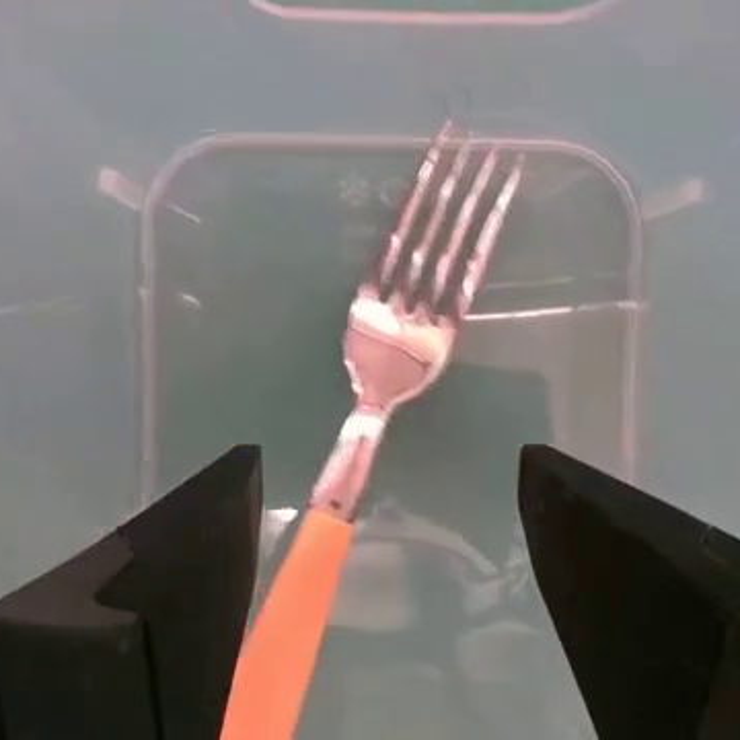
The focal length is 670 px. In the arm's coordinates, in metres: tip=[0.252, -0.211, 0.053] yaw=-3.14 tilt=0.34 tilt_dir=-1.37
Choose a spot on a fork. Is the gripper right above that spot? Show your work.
Fork: pixel (418, 288)
Going straight down, the gripper lands at: (402, 432)
Error right in the image ≈ 0.003 m
Error up in the image ≈ 0.035 m
Image right, in the arm's axes = (cos(yaw), sin(yaw)) = (cos(-3.14), sin(-3.14)) = (-1.000, -0.002)
Image up, in the arm's axes = (-sin(yaw), cos(yaw)) = (0.002, -1.000)
Move = error right × image right + error up × image up = 0.003 × (-1.000, -0.002) + 0.035 × (0.002, -1.000) = (-0.003, -0.035) m
New position = tip + move = (0.252, -0.211) + (-0.003, -0.035) = (0.249, -0.246) m
Distance to move = √((-0.003)² + (-0.035)²) = 0.035 m
Lined up (within 0.02 m)? 0.035 ≥ 0.02, so no
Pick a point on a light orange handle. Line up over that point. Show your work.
Light orange handle: pixel (280, 646)
Going straight down, the gripper lands at: (402, 432)
Error right in the image ≈ -0.025 m
Error up in the image ≈ -0.040 m
Image right, in the arm's axes = (cos(yaw), sin(yaw)) = (cos(-3.14), sin(-3.14)) = (-1.000, -0.002)
Image up, in the arm's axes = (-sin(yaw), cos(yaw)) = (0.002, -1.000)
Move = error right × image right + error up × image up = -0.025 × (-1.000, -0.002) + (-0.040) × (0.002, -1.000) = (0.025, 0.040) m
New position = tip + move = (0.252, -0.211) + (0.025, 0.040) = (0.277, -0.171) m
Distance to move = √(0.025² + 0.040²) = 0.047 m
Lined up before moving (within 0.02 m)? 0.047 ≥ 0.02, so no
